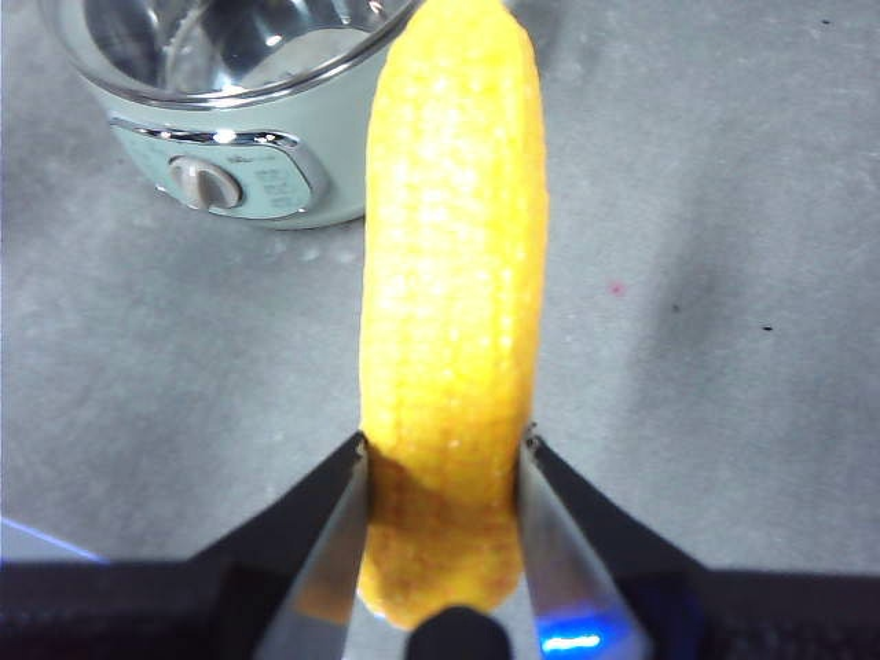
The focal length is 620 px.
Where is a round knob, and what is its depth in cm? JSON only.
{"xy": [209, 186], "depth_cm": 33.9}
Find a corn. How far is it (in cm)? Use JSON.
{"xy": [457, 191], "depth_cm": 11.0}
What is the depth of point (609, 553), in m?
0.09
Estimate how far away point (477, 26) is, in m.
0.11
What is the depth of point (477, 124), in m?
0.11
